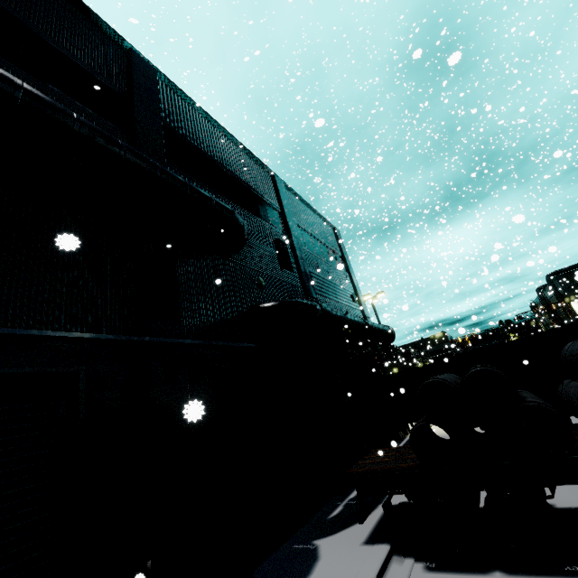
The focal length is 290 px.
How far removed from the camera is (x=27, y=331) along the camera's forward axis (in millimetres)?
4266

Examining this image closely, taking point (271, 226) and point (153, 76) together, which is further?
point (271, 226)

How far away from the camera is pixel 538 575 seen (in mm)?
4516

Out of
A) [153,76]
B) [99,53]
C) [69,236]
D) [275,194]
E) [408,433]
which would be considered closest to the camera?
[69,236]

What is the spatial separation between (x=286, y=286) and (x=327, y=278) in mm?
5269

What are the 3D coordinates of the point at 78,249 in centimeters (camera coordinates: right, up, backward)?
(-411, 77, -563)

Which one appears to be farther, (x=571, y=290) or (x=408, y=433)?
(x=571, y=290)

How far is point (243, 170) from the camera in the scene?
1340 centimetres

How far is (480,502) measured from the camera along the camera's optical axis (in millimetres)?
6656

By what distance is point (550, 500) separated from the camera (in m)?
6.57

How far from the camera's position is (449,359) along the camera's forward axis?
39.4 feet

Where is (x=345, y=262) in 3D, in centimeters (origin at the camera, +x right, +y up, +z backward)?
(418, 197, -2139)

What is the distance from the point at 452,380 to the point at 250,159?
13185 mm

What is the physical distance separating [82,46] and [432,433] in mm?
14027

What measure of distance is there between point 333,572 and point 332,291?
1263cm

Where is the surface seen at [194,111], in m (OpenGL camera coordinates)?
(-3.85, 7.24, -11.79)

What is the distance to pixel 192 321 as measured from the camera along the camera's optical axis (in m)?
7.28

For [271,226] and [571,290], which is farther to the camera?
[571,290]

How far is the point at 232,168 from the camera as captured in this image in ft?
41.2

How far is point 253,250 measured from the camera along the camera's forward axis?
440 inches

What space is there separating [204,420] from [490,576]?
5.75m

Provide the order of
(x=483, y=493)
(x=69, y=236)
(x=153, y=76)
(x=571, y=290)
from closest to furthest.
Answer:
(x=69, y=236) → (x=483, y=493) → (x=153, y=76) → (x=571, y=290)

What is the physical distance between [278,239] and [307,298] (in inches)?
117
